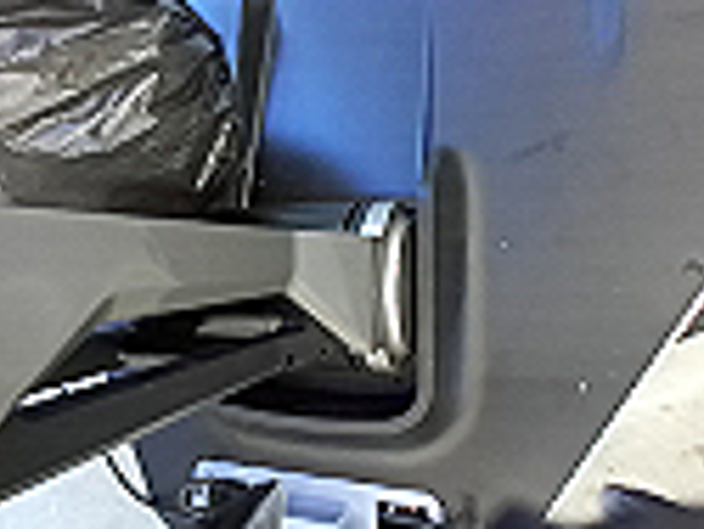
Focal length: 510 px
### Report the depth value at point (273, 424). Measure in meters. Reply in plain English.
Seen from the camera, point (273, 424) lies at a depth of 0.428 meters.

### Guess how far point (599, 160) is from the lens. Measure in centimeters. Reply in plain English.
In camera coordinates, point (599, 160) has a depth of 35.6 centimeters.

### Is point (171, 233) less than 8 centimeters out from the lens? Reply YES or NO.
NO.

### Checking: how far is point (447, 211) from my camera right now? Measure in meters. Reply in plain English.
The estimated depth of point (447, 211) from the camera is 0.371 meters.

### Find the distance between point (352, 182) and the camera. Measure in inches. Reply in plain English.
Point (352, 182) lies at roughly 17.4 inches from the camera.

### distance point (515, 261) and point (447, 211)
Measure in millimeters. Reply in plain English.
Taking depth into account, point (515, 261) and point (447, 211) are 62 millimeters apart.

